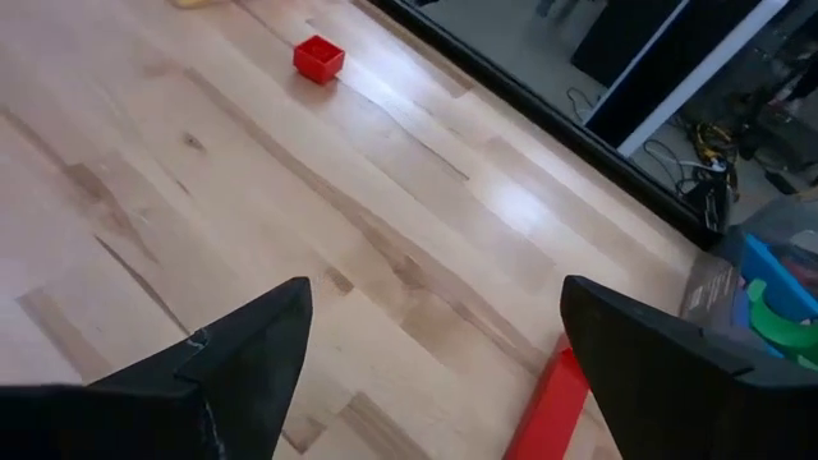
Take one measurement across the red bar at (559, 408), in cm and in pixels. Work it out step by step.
Real span: about 2.8 cm
Opposite edges: (532, 396), (578, 417)
Span in pixels = sqrt((578 - 532)^2 + (417 - 396)^2) = 51 px
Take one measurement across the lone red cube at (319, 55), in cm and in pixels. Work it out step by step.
Real span: about 3.8 cm
Opposite edges: (306, 77), (328, 41)
Span in pixels = sqrt((328 - 306)^2 + (77 - 41)^2) = 42 px
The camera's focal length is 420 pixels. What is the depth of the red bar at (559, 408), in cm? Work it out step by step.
Distance from the camera = focal length * real span / span in pixels = 420 * 2.8 / 51 = 23.1 cm
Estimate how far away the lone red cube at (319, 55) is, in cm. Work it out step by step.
Distance from the camera = focal length * real span / span in pixels = 420 * 3.8 / 42 = 38.0 cm
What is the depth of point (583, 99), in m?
2.226
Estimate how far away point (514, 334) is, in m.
0.277
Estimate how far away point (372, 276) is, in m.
0.271
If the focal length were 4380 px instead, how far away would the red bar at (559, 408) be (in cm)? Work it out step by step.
Distance from the camera = focal length * real span / span in pixels = 4380 * 2.8 / 51 = 240.5 cm
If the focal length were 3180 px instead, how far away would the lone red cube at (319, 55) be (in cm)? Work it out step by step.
Distance from the camera = focal length * real span / span in pixels = 3180 * 3.8 / 42 = 287.7 cm
